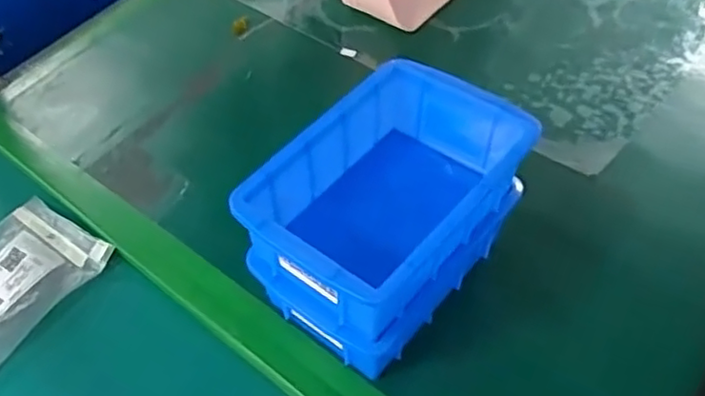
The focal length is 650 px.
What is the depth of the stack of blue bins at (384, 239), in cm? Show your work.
Opposite edges: (481, 89), (284, 317)
Real span ≈ 17.2 cm
Apparent span = √((481 - 284)² + (317 - 89)²) = 301 px
Depth = focal length × real span / apparent span = 650 × 17.2 / 301 = 37.1 cm
